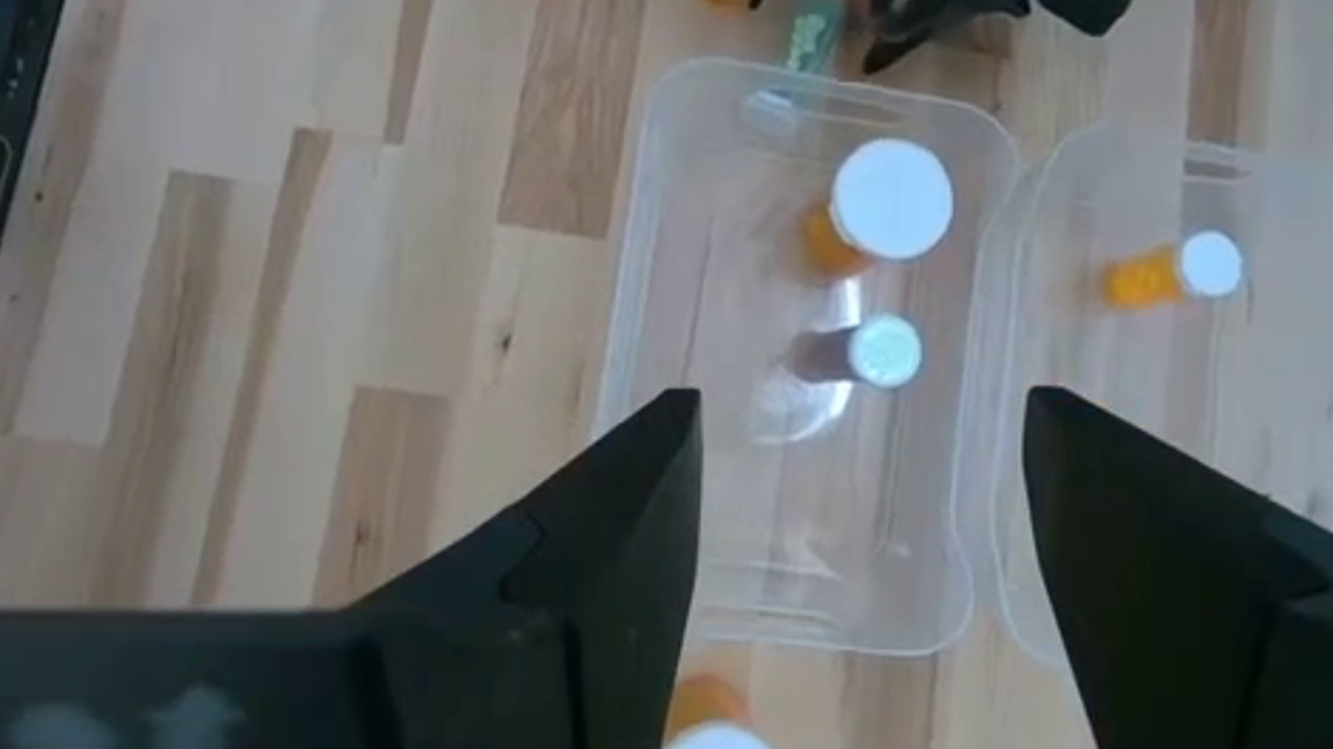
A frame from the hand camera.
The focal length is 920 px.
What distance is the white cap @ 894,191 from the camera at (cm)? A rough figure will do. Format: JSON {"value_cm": 34}
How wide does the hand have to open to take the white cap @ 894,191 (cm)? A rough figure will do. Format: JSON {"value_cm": 5}
